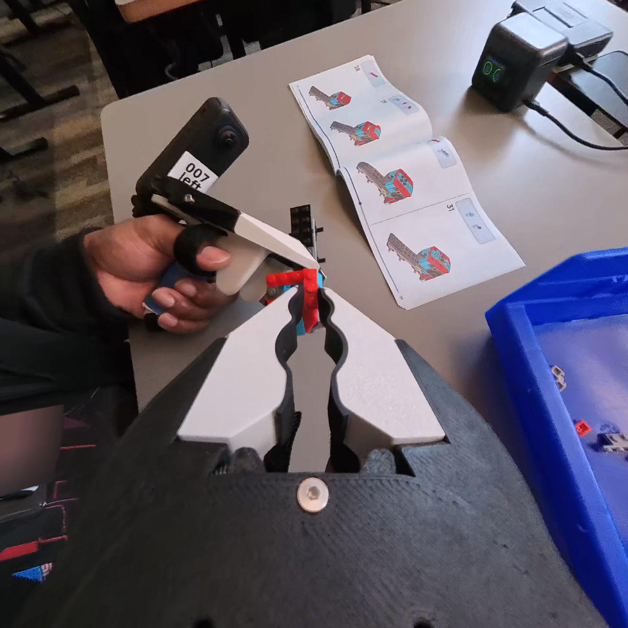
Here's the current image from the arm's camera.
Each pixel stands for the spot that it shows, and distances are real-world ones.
Euclidean distance the spot at pixel (544, 425) to the spot at pixel (42, 147)	2.666 meters.
sensor-to-spot at pixel (358, 43) distance	0.408 meters.
the spot at pixel (544, 425) vs the spot at pixel (42, 147) nearer	The spot at pixel (544, 425).
the spot at pixel (48, 111) camera distance	1.830 meters.
depth reading for the spot at pixel (157, 409)	0.070 meters.
farther object (the spot at pixel (163, 503) | the spot at pixel (384, 138))	The spot at pixel (384, 138).
spatial distance the spot at pixel (157, 409) to the spot at pixel (163, 503)	0.027 meters.
